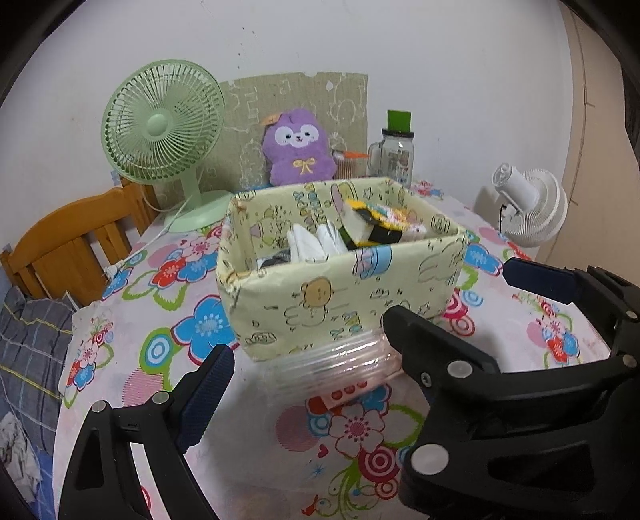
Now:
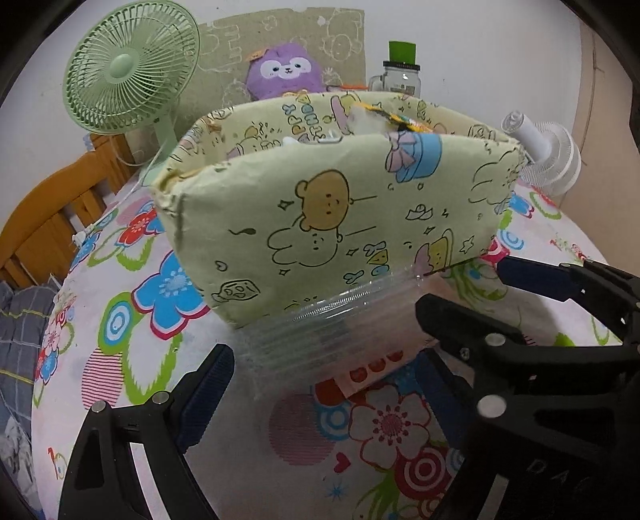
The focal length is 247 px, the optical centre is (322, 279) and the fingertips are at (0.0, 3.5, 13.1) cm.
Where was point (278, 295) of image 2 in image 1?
[287, 342]
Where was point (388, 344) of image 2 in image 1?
[358, 377]
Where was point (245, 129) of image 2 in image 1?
[264, 210]
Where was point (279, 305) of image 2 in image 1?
[287, 348]
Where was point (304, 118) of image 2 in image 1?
[309, 203]
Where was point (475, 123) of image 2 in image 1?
[436, 213]
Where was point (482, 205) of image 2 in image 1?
[431, 282]
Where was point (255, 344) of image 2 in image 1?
[270, 372]
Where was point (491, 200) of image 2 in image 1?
[439, 277]
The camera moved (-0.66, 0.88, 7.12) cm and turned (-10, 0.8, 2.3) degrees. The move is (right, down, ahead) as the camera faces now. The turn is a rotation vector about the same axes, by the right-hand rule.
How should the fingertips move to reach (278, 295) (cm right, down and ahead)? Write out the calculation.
Same point in image 1: (287, 342)
Lens distortion: small
With the camera's turn undone = (287, 342) rotated by (10, -0.8, -2.3) degrees = (286, 299)
Disparity in x = 286 − 278 = 8 px, too small to triangulate
Estimated depth ≈ 11.7 cm
Right of the camera = (x − centre x) × depth / focal length = (278 − 322) × 11.7 / 247 = -2.1 cm
Down from the camera = (y − centre y) × depth / focal length = (295 − 279) × 11.7 / 247 = 0.8 cm
From the fingertips = (right, down, depth) − fingertips = (-2.1, 0.8, 11.7) − (0.0, 3.5, 13.1) = (-2.1, -2.7, -1.4) cm
Is that point where the fingertips would close? no
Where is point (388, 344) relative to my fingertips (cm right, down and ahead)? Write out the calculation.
Same point in image 1: (358, 377)
Lens distortion: small
With the camera's turn undone = (358, 377) rotated by (10, -0.8, -2.3) degrees = (356, 328)
Disparity in x = 356 − 388 = -32 px
Pixels from centre = 356 − 322 = 34 px
Depth = (focal length × move right − pixels from centre × move ahead) / disparity = (247 × (-0.66) − 34 × 7.12) / (-32) = (-163.02 − 242.08) / (-32) = -405.1 / (-32) = 12.7 cm
Right of the camera ≈ 3.6 cm
Down from the camera ≈ 3.5 cm
From the fingertips = (right, down, depth) − fingertips = (3.6, 3.5, 12.7) − (0.0, 3.5, 13.1) = (3.6, 0.0, -0.4) cm
Is that point where the fingertips would close? maybe
